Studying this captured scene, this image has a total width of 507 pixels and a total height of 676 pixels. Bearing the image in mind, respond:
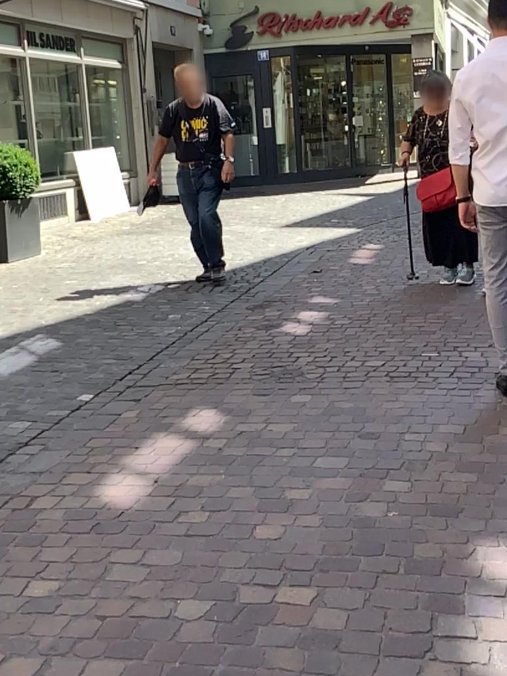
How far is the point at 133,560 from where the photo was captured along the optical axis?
10.4 feet

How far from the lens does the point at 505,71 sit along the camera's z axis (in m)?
4.35

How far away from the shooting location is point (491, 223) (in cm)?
455

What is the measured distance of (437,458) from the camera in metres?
3.89

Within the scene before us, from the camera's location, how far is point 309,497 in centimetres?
357

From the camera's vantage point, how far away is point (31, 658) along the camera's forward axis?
2.65 meters
